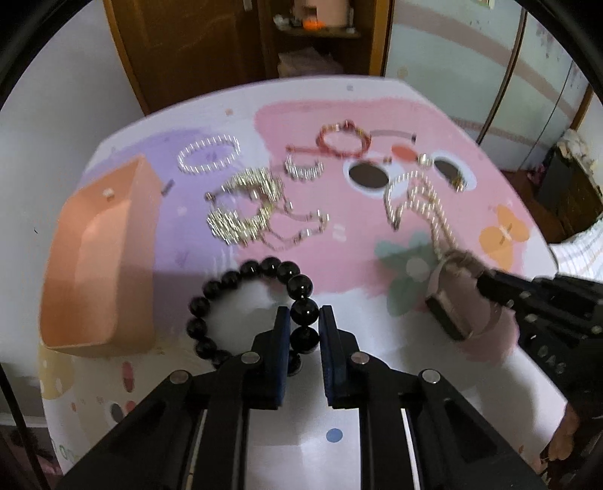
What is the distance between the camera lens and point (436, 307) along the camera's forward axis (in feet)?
0.454

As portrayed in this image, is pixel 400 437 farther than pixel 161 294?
No

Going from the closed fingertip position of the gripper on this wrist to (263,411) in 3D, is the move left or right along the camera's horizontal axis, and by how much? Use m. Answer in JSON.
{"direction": "left", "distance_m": 0.023}

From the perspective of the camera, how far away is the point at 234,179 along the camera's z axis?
20.1 cm

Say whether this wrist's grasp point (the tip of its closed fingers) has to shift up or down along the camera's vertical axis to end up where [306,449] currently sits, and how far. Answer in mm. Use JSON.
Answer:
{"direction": "down", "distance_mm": 88}

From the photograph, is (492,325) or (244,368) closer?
(244,368)

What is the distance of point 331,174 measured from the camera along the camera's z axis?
0.701 ft

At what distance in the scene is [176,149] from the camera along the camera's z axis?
251 mm

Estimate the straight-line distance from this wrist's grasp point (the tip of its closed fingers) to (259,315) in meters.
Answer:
0.035

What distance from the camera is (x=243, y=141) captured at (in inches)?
9.70

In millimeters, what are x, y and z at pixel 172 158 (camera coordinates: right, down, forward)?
(-161, -122, 242)

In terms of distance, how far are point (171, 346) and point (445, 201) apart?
27.7cm

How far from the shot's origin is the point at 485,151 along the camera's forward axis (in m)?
1.043

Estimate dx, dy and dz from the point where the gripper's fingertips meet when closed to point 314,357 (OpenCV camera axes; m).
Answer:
(0.009, 0.030, 0.009)

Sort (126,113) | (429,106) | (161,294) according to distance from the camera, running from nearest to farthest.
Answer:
(161,294) < (429,106) < (126,113)

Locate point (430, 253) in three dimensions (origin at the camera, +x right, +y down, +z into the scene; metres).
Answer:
(0.108, -0.002, 0.172)

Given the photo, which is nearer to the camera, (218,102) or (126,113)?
(218,102)

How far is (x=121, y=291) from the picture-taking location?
0.115 metres

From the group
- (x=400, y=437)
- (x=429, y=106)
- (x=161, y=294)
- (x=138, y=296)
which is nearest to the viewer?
(x=400, y=437)

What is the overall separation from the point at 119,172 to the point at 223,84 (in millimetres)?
1385

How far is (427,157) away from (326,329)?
0.800ft

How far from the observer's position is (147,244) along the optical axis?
0.165 metres

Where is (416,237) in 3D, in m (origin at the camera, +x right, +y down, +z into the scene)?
(0.098, -0.016, 0.179)

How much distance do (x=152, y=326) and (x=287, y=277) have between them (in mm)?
110

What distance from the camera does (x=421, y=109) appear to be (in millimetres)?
299

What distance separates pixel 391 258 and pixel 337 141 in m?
0.150

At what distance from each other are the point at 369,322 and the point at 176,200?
0.208 meters
